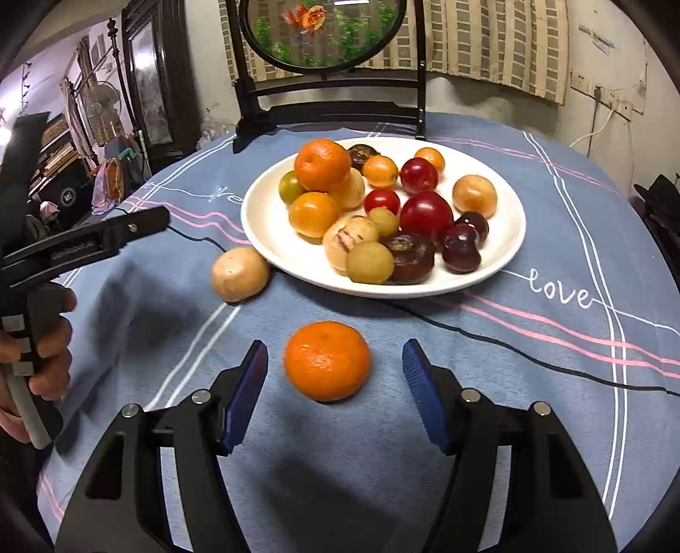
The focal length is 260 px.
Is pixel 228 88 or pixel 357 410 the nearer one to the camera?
pixel 357 410

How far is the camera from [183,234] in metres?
0.255

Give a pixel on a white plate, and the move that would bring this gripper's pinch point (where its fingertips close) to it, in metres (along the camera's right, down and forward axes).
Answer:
[501, 238], offset (0.130, -0.067, 0.047)

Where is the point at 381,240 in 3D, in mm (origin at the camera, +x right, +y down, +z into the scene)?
(31, -26, 178)

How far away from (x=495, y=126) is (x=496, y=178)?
32.5 centimetres

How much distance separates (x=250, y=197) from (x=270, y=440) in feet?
0.654

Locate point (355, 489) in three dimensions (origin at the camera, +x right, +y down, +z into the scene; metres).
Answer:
(0.009, 0.104, 0.097)

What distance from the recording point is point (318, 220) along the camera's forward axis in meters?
0.193

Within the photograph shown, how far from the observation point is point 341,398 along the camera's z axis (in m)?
0.123

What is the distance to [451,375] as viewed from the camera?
8.6 cm

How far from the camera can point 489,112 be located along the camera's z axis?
2.407 ft

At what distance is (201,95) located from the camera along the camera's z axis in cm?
113.2

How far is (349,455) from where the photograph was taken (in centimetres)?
11.1

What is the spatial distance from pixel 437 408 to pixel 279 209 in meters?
0.224

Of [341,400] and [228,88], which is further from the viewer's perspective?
[228,88]

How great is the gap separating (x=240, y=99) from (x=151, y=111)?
1.383 meters

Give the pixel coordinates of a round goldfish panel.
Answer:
[324,32]

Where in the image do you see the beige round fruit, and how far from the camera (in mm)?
[240, 275], 173 mm

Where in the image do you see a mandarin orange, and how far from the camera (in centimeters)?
(327,360), 11.7 centimeters

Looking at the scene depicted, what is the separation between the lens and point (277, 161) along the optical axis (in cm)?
35.1

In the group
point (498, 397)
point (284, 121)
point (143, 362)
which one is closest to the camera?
point (498, 397)
